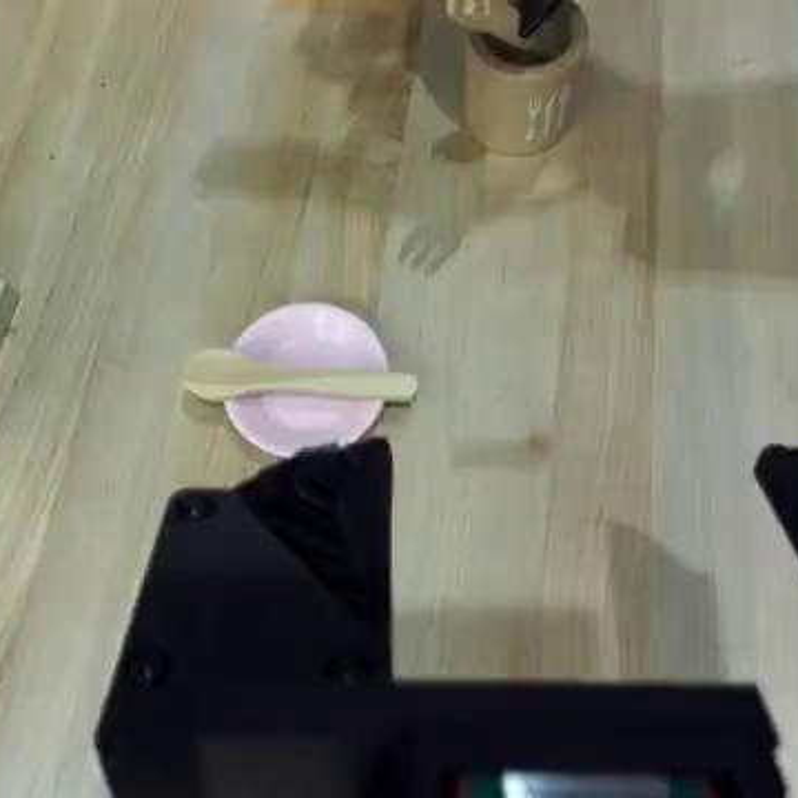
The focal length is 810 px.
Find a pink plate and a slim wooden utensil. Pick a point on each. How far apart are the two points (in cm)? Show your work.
Pink plate: at (309, 333), depth ≈ 39.5 cm
Slim wooden utensil: at (227, 375), depth ≈ 37.8 cm
Gap in the image plane ≈ 4.2 cm
Depth gap = 39.5 − 37.8 = 1.7 cm
Straight-line distance = √(gap in the image plane² + depth gap²) = √(4.2² + 1.7²) = 4.5 cm
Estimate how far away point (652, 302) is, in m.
0.400
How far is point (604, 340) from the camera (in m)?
0.395
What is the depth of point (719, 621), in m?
0.346
